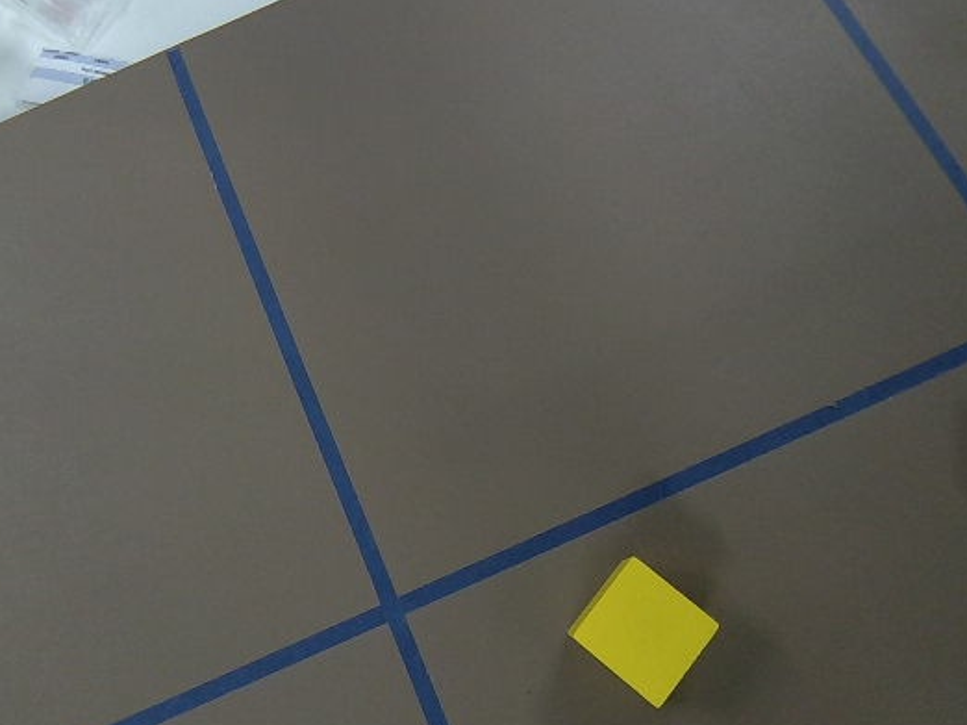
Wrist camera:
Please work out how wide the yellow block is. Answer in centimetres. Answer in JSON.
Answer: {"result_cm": 5.3}
